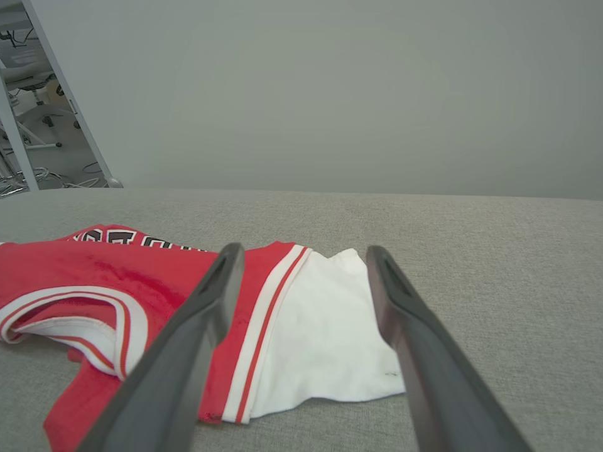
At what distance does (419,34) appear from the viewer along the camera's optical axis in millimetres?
459

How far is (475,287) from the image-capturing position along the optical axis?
0.257 metres

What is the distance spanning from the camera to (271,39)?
51.9cm

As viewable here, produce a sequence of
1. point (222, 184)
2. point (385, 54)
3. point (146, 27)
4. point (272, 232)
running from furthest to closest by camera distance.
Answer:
point (222, 184), point (146, 27), point (385, 54), point (272, 232)

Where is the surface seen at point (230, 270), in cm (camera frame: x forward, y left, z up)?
(9.1, 2.1, -1.4)

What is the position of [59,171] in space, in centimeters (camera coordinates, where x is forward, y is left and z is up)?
(163.8, 134.4, 30.2)

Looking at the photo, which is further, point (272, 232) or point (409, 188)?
point (409, 188)

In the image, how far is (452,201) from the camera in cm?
38.7

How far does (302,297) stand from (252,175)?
50.2 centimetres

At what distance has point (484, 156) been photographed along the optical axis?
53.5cm

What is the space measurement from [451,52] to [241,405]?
53.4cm

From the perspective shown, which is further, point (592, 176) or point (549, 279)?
point (592, 176)

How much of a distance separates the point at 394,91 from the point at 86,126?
2.452ft

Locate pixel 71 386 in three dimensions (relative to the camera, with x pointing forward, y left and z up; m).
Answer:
(0.172, 0.135, -0.094)

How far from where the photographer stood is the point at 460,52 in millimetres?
458

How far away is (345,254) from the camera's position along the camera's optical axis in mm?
287

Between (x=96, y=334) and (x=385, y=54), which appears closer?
(x=96, y=334)

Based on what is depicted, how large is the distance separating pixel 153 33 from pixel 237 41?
0.176m

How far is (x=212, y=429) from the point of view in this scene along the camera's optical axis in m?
0.183

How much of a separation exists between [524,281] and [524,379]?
97mm

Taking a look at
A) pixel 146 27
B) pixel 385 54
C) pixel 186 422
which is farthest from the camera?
pixel 146 27

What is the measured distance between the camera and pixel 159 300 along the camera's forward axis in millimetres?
229

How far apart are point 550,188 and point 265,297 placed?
0.566m
